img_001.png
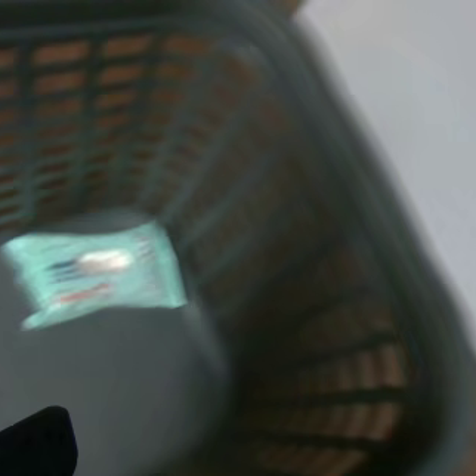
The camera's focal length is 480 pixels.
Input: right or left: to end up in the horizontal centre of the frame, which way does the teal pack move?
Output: right
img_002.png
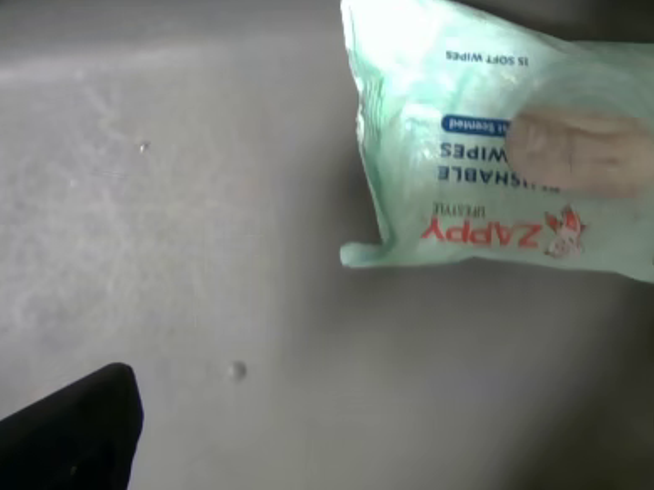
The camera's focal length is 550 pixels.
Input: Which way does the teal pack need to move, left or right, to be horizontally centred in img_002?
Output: left
